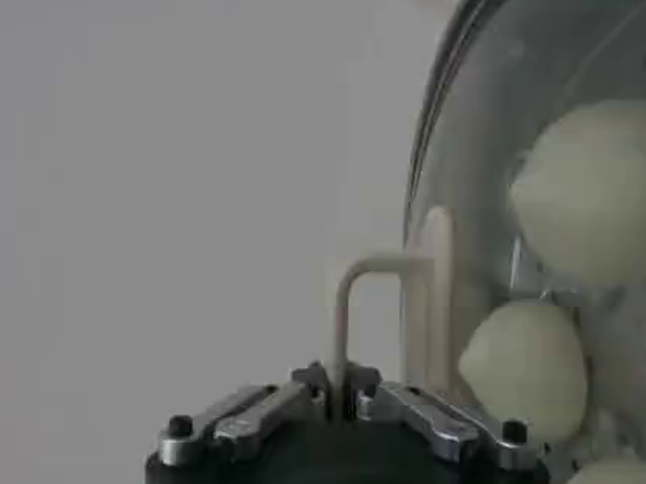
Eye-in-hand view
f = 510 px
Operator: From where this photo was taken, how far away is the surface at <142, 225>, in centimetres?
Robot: The depth is 49.5 centimetres.
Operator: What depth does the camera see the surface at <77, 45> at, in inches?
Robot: Close to 18.9 inches.
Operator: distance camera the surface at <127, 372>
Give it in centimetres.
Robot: Depth: 50.0 centimetres.
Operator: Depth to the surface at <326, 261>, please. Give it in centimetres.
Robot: Depth: 52.5 centimetres.
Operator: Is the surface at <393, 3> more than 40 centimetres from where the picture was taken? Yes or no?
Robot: yes
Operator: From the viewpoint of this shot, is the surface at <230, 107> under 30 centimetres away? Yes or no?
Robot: no
